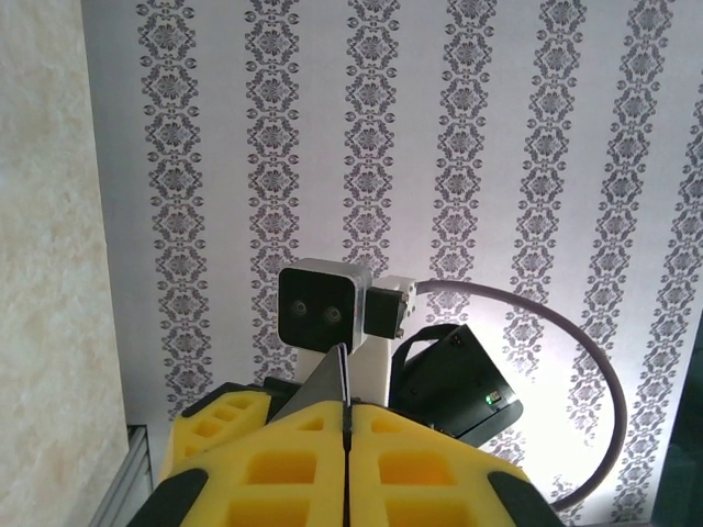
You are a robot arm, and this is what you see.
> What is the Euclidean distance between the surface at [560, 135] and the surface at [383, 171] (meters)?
My estimate is 0.275 meters.
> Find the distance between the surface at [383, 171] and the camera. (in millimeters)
Close to 624 millimeters.
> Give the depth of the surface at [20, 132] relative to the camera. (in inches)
Depth: 14.0 inches.
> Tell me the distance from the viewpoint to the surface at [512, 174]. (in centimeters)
I'd estimate 64.7 centimeters.
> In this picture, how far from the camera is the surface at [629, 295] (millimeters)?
725 millimeters from the camera.
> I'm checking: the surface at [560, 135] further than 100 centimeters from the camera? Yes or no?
no
